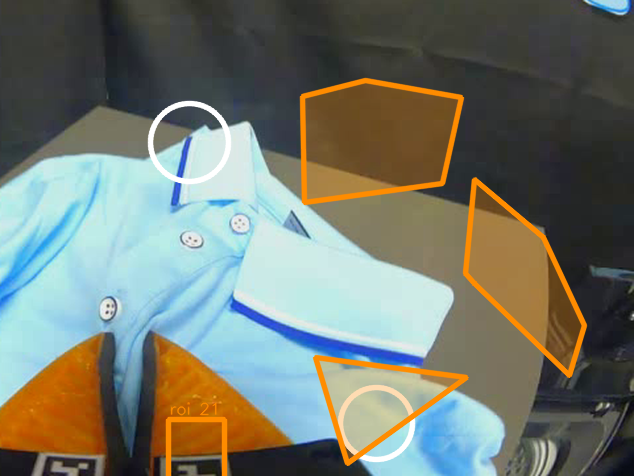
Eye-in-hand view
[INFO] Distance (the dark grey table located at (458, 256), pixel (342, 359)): 5 in
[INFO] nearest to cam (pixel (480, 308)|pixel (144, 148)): Pixel (480, 308)
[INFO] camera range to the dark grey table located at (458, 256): 11 in
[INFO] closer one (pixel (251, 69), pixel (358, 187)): Pixel (358, 187)
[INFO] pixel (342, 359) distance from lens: 7 in
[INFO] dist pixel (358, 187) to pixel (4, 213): 9 in
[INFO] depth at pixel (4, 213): 7 in
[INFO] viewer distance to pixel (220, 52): 27 in
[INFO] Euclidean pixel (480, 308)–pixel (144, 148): 11 in
